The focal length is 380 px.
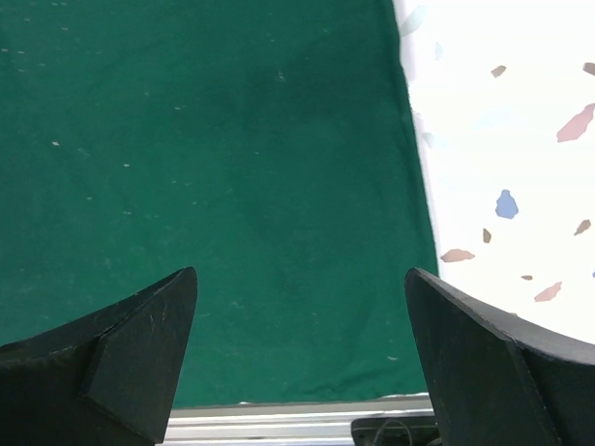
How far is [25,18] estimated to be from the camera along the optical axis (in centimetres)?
18.7

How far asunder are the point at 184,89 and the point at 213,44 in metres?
0.028

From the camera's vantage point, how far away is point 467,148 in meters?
0.203

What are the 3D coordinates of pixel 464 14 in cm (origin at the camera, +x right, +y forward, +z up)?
(7.5, 16.9, 9.3)

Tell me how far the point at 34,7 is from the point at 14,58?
3.1 cm

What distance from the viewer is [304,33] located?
17.9 cm

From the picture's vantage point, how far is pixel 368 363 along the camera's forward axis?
0.306 meters

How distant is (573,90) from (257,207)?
17.6 centimetres

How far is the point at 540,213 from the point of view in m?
0.221

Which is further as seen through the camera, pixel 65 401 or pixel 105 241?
pixel 105 241

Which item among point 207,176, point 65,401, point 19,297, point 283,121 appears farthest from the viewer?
point 19,297

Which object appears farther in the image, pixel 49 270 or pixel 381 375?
pixel 381 375

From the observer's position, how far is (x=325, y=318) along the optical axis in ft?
0.926

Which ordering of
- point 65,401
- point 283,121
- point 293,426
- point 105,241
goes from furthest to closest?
1. point 293,426
2. point 105,241
3. point 283,121
4. point 65,401

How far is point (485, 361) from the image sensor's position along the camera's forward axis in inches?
3.25

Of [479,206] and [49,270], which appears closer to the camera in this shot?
[479,206]

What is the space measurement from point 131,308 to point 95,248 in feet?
0.626

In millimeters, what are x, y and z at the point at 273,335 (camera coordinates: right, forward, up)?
(-19, 297, -88)

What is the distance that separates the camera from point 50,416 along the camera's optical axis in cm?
6.4

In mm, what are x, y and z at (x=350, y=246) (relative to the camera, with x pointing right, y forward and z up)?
(34, 244, -15)

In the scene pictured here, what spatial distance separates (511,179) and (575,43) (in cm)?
7.0

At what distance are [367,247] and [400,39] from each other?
0.398 feet

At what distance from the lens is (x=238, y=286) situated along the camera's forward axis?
27.1cm
